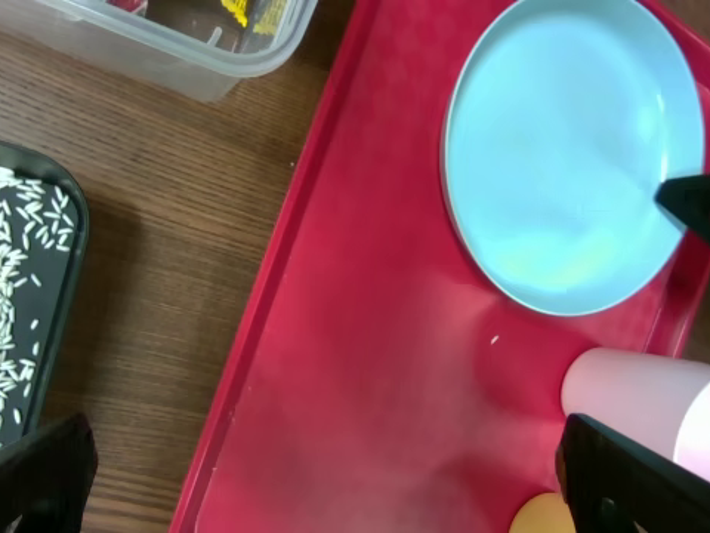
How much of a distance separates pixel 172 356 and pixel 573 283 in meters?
0.24

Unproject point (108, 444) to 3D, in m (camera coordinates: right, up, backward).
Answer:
(-0.118, -0.086, -0.223)

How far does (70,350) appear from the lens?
212 millimetres

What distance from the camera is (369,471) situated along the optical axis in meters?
0.28

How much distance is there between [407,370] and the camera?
0.910 ft

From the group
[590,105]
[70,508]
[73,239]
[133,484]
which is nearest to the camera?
[70,508]

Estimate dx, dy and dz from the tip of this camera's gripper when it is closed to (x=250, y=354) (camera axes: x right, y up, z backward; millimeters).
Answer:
(-47, -11, -146)

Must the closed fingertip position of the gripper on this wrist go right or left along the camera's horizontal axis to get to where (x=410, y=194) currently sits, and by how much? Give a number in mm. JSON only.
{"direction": "right", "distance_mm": 36}

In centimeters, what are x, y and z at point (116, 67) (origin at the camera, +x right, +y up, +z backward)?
(-10.2, 8.5, -19.9)

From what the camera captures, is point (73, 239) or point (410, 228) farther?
point (410, 228)

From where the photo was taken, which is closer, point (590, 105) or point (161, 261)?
point (161, 261)

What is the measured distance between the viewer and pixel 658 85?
0.32 m

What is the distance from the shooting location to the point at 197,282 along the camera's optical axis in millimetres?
231

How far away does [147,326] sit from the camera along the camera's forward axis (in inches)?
8.82

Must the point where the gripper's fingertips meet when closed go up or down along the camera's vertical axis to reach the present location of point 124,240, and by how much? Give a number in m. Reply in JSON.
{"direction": "up", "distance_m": 0.046}

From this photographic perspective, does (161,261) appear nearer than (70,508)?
No

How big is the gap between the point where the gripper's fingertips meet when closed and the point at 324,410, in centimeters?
17.2

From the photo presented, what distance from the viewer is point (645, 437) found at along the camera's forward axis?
0.26m

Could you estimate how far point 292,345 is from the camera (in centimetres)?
25.0

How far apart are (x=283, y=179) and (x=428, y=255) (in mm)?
92

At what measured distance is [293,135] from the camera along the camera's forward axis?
9.49 inches

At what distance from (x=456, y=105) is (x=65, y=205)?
0.668ft

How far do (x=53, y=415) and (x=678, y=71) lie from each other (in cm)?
40.5

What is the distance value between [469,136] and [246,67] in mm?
169

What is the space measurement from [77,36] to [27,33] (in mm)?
38

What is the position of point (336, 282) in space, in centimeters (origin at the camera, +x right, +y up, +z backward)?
(-1.0, -0.8, -25.5)

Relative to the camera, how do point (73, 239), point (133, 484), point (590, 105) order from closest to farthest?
point (73, 239) < point (133, 484) < point (590, 105)
